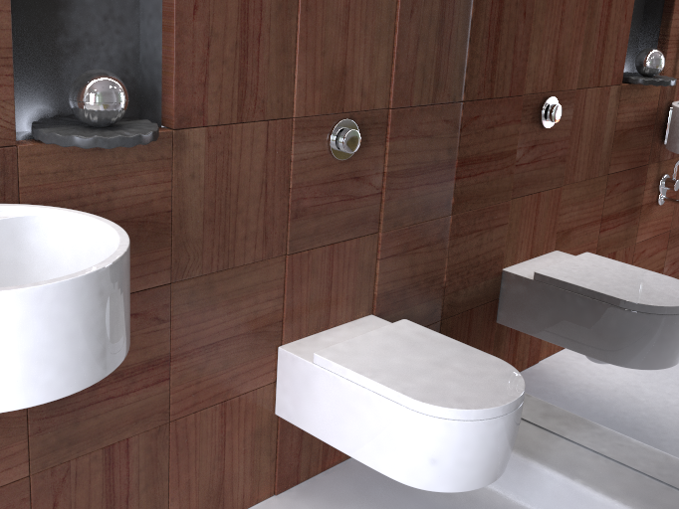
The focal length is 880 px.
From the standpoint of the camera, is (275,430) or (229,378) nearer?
(229,378)

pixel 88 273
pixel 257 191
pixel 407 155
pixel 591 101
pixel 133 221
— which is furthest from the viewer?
pixel 407 155

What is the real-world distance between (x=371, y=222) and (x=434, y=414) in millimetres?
587

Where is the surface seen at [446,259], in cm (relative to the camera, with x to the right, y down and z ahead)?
(30, 2, 249)

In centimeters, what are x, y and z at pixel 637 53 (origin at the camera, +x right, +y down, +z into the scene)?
(68, -46, 198)

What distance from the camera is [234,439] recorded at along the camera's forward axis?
6.79ft

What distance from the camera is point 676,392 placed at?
6.82ft

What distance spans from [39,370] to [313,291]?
1020mm

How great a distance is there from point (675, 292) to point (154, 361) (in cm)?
118

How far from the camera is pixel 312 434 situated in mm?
2061

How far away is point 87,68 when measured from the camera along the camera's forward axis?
5.49 feet

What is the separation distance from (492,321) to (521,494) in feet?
1.50

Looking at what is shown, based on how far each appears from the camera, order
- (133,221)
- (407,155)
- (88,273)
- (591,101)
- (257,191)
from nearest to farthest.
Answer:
(88,273)
(133,221)
(257,191)
(591,101)
(407,155)

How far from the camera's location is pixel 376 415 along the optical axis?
190 centimetres

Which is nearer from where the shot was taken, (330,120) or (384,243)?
(330,120)

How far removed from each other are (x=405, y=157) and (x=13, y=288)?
50.9 inches

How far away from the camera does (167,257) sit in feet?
5.86

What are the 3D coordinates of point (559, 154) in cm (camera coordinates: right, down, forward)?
(55, -25, 218)

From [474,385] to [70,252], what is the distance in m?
0.90

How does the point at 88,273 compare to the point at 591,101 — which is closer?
the point at 88,273

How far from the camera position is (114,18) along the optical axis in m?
1.69

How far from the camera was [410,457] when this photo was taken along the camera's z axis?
186 centimetres

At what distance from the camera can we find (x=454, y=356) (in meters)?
2.04
